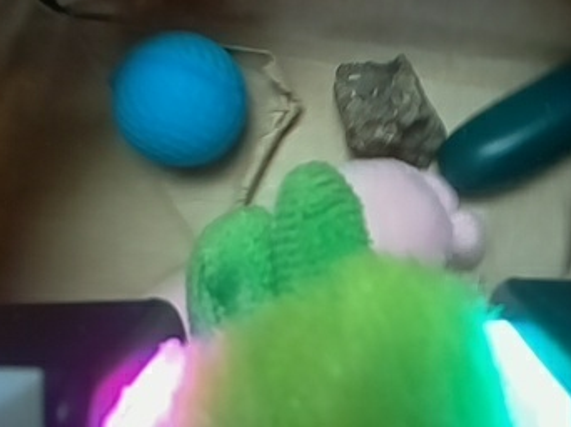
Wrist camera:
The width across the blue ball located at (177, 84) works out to 41 mm.
